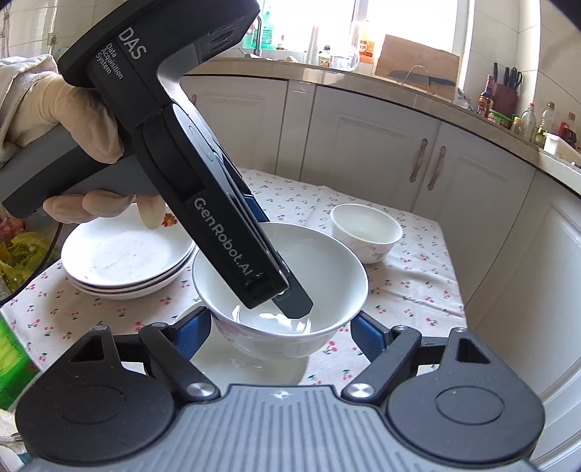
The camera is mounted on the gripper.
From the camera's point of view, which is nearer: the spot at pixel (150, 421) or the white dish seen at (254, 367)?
The spot at pixel (150, 421)

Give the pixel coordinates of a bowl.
(327, 276)

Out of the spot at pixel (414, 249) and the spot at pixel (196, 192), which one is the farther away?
The spot at pixel (414, 249)

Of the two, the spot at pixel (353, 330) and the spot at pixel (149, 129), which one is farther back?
The spot at pixel (353, 330)

